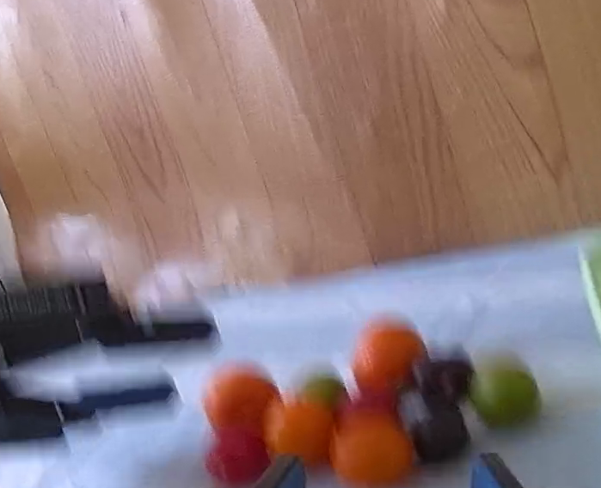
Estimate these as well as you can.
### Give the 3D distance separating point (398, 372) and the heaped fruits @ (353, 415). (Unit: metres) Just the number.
0.042

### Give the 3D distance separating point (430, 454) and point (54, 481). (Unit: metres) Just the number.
0.223

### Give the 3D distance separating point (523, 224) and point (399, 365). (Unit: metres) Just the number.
0.239

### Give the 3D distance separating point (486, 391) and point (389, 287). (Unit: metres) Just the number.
0.238

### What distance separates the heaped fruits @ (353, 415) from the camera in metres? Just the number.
0.255

